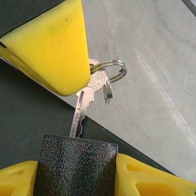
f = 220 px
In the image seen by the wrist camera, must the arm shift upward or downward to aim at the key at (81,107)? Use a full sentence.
In image space, the end effector points at the key at (81,107) after moving up.
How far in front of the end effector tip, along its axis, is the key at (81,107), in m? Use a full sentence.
Along where the gripper points, the separation between its tips and the key at (81,107) is 0.023 metres.
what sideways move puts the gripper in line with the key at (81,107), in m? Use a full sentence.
Taken left-right from the claw, the key at (81,107) is located 0.004 metres right.
